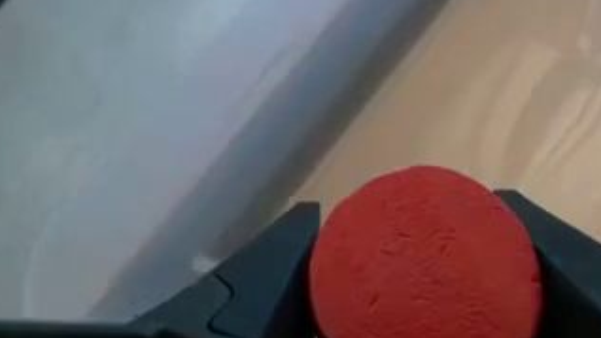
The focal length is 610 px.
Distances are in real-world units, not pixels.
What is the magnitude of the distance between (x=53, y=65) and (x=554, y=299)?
146.7 cm

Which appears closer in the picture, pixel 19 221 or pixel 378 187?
pixel 378 187

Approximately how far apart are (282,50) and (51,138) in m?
1.27

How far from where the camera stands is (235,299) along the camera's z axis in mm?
67

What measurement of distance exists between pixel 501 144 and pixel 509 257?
0.414ft

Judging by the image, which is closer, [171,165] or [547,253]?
[547,253]

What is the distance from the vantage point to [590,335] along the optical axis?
2.69 inches

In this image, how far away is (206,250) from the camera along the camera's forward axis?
0.20m

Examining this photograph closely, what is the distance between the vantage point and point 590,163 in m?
0.19

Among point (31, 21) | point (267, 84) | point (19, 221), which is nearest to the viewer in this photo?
point (267, 84)

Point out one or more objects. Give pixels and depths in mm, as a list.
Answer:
- red cylinder block (424, 278): 78 mm

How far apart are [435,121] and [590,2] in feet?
0.22

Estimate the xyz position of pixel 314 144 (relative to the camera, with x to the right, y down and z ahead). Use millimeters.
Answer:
(5, -9, 208)

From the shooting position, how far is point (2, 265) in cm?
129.2

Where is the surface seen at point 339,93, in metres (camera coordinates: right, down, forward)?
(0.013, -0.026, 0.204)

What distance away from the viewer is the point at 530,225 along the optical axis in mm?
88

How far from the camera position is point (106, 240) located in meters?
0.20

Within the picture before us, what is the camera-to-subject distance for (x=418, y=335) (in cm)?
7.6
